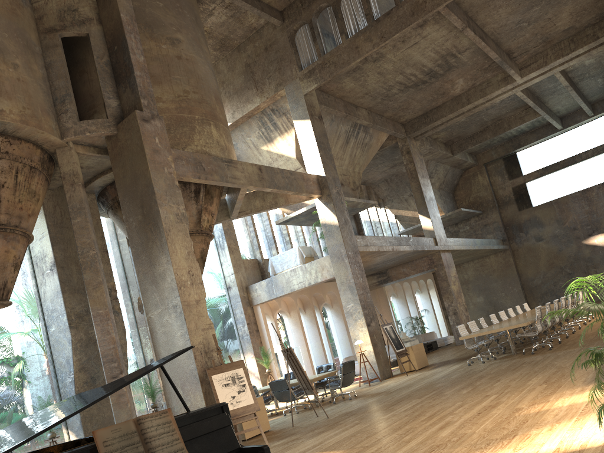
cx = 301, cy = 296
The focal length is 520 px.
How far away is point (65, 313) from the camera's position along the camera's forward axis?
36.9 feet

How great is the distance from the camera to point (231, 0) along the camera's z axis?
14274mm

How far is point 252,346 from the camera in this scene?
17.7 metres

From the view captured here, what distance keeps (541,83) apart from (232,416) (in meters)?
19.5

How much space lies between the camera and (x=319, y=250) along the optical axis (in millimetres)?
22181

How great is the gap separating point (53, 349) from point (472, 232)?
23.8 meters

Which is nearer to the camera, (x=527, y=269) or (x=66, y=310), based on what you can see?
(x=66, y=310)

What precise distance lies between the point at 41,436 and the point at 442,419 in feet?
132

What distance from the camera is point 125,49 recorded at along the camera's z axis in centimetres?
989

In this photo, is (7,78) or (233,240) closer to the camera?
(7,78)

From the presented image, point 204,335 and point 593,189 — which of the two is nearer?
point 204,335

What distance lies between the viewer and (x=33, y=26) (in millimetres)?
9797

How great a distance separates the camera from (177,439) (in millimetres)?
2370

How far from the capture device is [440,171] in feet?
88.7

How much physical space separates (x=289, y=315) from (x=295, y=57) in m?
8.93

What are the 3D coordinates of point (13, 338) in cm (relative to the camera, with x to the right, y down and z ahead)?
(-2222, 325, 3989)

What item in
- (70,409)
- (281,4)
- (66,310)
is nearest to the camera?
(70,409)

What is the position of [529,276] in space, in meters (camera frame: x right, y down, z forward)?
(12.25, -1.06, 27.93)

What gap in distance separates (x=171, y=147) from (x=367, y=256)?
25.5 feet

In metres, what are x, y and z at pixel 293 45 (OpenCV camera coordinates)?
(-0.26, -7.64, 15.78)

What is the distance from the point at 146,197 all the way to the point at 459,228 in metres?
23.5

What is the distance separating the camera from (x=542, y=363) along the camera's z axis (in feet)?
33.3

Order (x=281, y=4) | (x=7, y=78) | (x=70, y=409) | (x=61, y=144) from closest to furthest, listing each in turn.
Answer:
(x=70, y=409) → (x=7, y=78) → (x=61, y=144) → (x=281, y=4)
